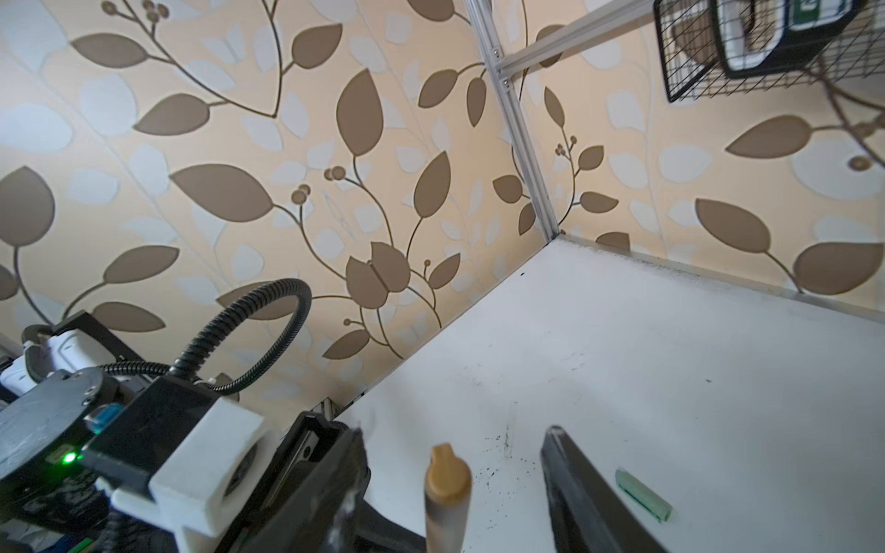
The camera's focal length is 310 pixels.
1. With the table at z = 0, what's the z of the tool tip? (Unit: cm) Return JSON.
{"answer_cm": 35.7}
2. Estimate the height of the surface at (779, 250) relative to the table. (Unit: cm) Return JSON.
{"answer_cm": 4.9}
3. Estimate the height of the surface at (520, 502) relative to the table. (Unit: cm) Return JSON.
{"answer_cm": 0.0}
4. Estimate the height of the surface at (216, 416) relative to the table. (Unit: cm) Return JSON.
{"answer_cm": 38.6}
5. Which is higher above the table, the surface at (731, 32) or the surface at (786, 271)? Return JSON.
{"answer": "surface at (731, 32)"}
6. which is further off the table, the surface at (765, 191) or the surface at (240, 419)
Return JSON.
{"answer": "surface at (240, 419)"}
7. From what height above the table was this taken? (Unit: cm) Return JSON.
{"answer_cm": 43.8}
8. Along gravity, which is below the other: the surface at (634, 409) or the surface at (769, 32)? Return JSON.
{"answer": "surface at (634, 409)"}
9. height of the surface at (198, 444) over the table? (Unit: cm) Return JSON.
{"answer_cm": 38.5}
